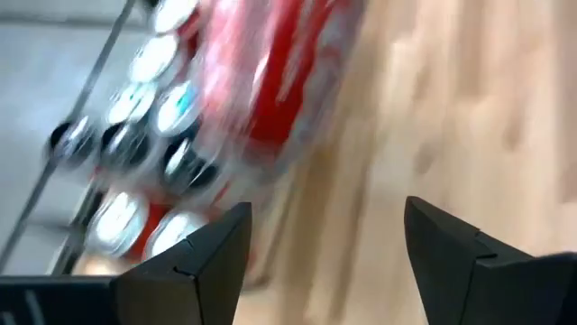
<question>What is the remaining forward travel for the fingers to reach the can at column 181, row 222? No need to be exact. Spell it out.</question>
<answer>twelve centimetres</answer>
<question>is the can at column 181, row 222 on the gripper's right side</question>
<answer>no</answer>
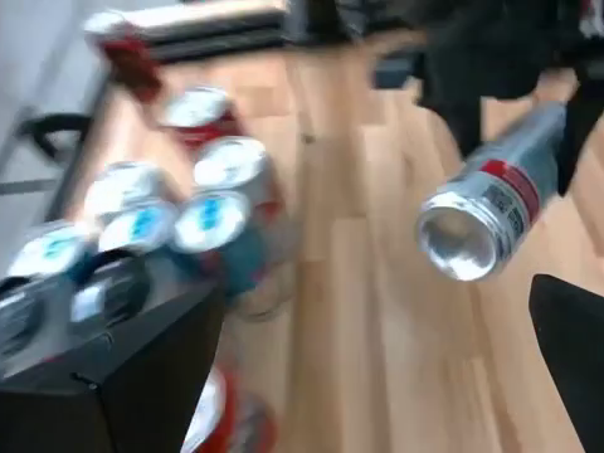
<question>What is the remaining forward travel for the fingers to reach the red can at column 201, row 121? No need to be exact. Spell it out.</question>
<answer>twenty-six centimetres</answer>
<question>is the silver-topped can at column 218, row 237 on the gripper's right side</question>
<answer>no</answer>
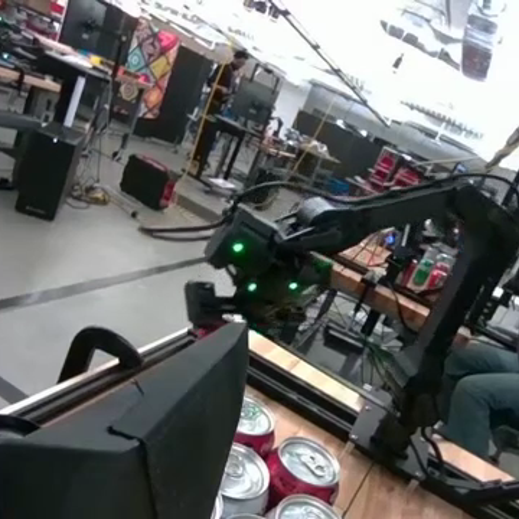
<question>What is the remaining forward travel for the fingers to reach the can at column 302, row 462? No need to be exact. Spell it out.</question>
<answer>twenty centimetres</answer>
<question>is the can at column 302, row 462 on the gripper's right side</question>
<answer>no</answer>
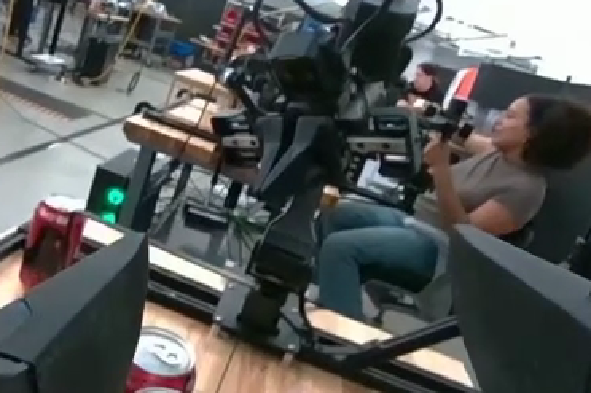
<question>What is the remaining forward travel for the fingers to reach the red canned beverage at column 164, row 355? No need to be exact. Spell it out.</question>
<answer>twenty-one centimetres</answer>
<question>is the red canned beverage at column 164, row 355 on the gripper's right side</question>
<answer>no</answer>
